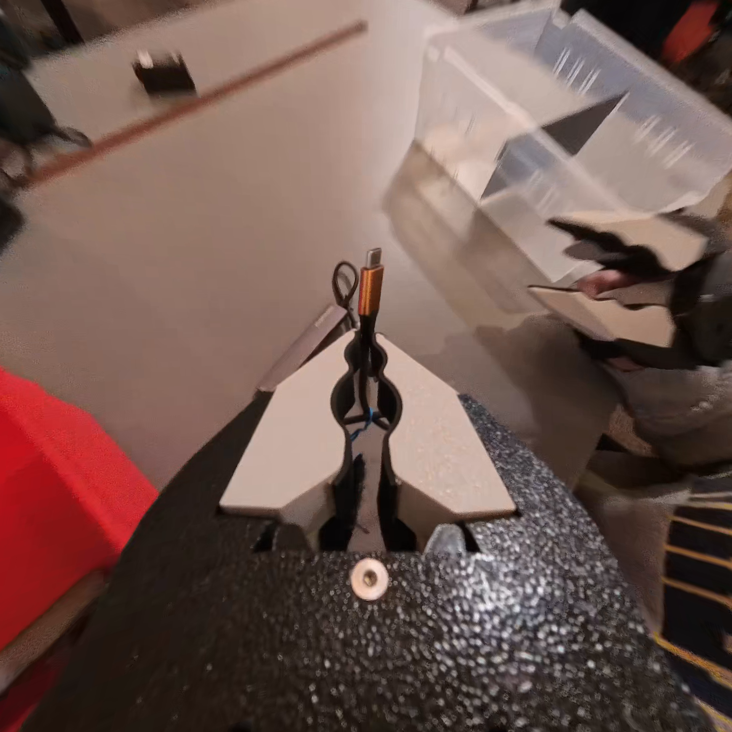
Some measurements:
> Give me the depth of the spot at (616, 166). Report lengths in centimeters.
~39.6 cm.
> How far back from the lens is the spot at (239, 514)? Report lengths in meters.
~0.063 m.
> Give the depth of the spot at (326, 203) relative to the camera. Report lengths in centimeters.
~35.0 cm.
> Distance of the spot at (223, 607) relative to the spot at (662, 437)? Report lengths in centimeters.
~41.4 cm.
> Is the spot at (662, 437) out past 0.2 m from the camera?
Yes.
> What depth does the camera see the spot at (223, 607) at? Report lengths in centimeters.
~4.6 cm.
